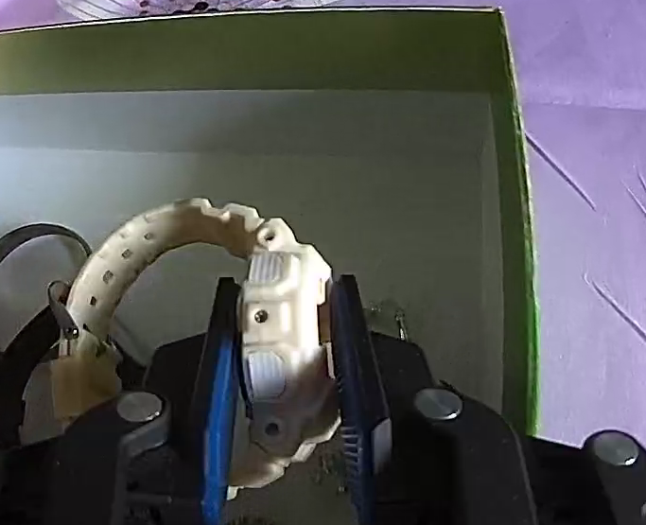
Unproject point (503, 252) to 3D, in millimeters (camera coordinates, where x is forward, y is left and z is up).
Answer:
(150, -48, 2)

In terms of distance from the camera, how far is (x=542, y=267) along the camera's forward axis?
19.7 centimetres

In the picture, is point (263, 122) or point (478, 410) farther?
point (263, 122)

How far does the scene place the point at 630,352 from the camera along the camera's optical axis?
0.18 meters

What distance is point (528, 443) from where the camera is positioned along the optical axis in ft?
0.26

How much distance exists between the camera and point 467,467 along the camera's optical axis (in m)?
0.07

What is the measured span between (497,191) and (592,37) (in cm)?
14.1

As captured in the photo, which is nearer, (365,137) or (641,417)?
(641,417)

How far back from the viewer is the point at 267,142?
8.78 inches

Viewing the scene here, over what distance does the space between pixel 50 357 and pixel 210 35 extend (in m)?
0.13

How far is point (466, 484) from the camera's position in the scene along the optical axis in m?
0.07

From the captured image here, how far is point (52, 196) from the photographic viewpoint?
0.24 metres

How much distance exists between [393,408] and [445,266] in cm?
12.2

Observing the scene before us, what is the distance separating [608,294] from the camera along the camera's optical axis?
188mm

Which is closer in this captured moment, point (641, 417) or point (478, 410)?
point (478, 410)

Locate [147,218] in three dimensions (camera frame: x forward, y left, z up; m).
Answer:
(0.128, 0.040, 0.009)

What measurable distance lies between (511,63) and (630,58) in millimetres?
139

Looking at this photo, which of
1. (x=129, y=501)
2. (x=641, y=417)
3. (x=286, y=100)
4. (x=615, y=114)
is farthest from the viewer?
(x=615, y=114)

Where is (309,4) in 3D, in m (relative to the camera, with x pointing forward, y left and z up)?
(0.281, 0.006, 0.133)

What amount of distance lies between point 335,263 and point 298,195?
3.3cm

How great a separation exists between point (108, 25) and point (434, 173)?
0.13 metres

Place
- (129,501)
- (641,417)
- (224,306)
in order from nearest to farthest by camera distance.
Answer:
1. (129,501)
2. (224,306)
3. (641,417)

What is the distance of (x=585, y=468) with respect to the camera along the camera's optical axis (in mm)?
72
